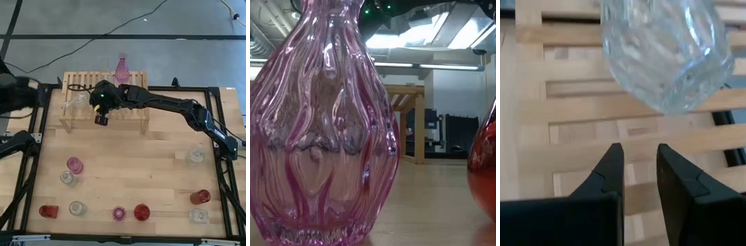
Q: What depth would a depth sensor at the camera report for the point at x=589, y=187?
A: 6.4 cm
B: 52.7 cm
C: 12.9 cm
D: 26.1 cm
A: A
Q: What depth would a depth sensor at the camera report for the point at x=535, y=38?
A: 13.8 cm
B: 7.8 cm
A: A
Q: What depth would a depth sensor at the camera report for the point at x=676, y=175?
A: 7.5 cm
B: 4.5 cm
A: A
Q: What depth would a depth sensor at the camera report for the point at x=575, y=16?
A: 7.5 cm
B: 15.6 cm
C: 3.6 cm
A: B
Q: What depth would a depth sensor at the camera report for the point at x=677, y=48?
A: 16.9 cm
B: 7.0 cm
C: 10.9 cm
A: C
